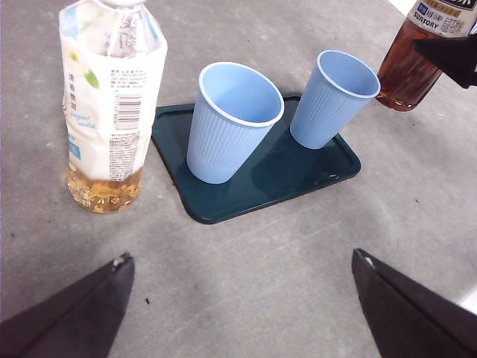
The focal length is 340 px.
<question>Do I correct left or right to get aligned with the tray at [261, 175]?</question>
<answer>Right for the tray at [261, 175].</answer>
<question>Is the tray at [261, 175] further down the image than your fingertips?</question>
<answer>No.</answer>
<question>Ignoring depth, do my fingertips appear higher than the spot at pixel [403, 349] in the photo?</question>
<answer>Yes.</answer>
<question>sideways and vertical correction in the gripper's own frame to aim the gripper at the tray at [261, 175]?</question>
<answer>You'd move 0.020 metres right and 0.068 metres down.</answer>
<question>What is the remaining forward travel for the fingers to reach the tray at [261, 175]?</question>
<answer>Estimated 0.279 metres.</answer>
